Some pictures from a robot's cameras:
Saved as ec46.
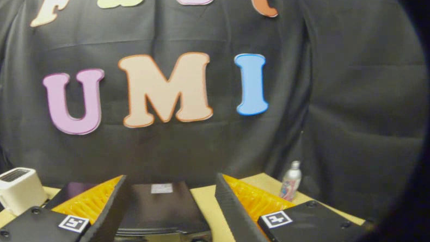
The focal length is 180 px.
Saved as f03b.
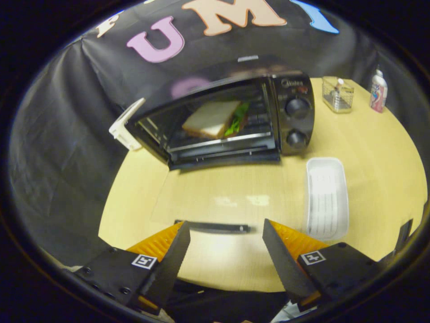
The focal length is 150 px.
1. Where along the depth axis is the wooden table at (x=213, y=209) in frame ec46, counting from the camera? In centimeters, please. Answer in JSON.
{"result_cm": 59.1}
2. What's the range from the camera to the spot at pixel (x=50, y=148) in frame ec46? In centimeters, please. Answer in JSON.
{"result_cm": 50.8}
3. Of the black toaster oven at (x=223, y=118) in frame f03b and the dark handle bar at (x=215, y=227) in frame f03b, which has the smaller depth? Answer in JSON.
{"result": "dark handle bar"}
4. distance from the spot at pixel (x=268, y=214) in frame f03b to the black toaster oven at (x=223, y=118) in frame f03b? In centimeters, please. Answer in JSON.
{"result_cm": 21.6}
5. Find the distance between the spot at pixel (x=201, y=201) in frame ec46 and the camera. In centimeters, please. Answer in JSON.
{"result_cm": 65.3}
